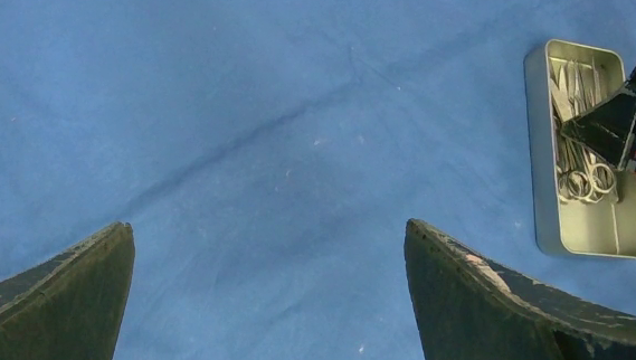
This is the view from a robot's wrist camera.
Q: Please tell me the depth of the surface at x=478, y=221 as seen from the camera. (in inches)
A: Around 16.9 inches.
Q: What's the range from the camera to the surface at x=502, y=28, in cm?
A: Around 48.7 centimetres.
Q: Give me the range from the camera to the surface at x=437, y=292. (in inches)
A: Around 4.8 inches.
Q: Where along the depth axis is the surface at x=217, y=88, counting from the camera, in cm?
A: Around 38.7 centimetres.
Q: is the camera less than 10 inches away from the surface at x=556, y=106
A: No.
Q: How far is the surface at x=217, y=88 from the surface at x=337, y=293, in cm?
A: Around 18.9 centimetres.
